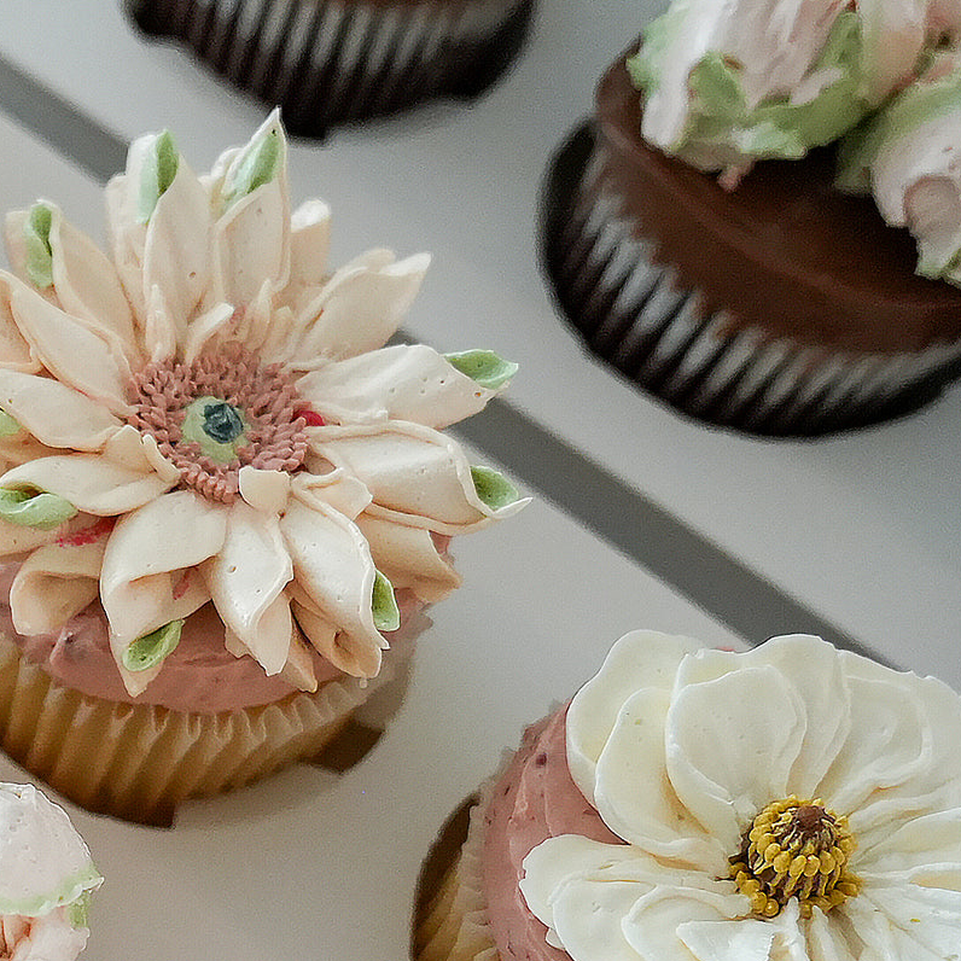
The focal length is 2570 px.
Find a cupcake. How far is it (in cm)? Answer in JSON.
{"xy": [192, 482], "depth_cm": 31.6}
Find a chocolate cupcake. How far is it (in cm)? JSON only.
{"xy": [832, 172], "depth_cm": 37.3}
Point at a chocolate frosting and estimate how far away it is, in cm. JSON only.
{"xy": [784, 243], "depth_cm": 36.7}
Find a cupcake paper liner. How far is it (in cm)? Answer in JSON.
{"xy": [126, 732], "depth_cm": 33.1}
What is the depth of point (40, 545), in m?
0.311
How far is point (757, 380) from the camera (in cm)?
38.7
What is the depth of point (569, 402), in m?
0.396
